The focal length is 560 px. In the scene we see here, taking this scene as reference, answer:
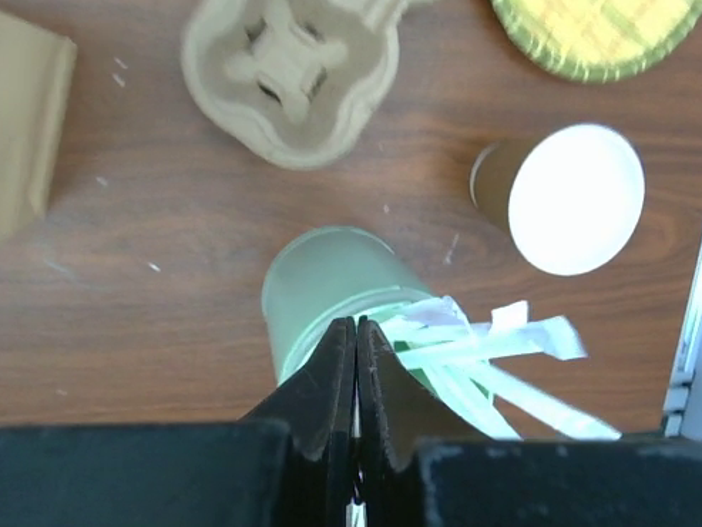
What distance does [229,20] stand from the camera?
0.294 m

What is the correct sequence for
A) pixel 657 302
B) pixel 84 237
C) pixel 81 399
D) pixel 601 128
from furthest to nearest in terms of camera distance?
1. pixel 657 302
2. pixel 81 399
3. pixel 84 237
4. pixel 601 128

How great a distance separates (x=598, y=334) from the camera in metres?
0.473

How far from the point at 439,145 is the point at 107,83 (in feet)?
0.727

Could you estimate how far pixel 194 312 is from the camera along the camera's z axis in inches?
15.62

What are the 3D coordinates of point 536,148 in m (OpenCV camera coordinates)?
(0.105, -0.065, 0.315)

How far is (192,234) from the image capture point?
1.252ft

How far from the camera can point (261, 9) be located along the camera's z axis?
1.033 feet

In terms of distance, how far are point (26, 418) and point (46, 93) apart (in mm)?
225

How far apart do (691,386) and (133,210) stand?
0.535 m

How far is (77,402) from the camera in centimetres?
39.8

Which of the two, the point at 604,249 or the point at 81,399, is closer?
the point at 604,249

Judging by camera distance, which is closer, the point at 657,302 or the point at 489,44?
the point at 489,44

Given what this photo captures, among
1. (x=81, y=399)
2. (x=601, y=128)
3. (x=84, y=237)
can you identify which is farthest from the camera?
(x=81, y=399)

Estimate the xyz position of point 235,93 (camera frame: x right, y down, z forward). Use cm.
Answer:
(-6.5, -9.6, 31.6)

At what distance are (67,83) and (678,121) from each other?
440 mm

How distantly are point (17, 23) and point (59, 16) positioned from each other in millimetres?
94

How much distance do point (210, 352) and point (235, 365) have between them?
2.1 centimetres

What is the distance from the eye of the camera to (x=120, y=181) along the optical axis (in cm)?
36.3

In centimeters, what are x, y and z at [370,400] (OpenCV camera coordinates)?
(0.3, 2.2, 9.1)

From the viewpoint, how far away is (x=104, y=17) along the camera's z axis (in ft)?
1.100

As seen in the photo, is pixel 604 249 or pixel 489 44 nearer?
pixel 604 249

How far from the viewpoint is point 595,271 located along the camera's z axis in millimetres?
455
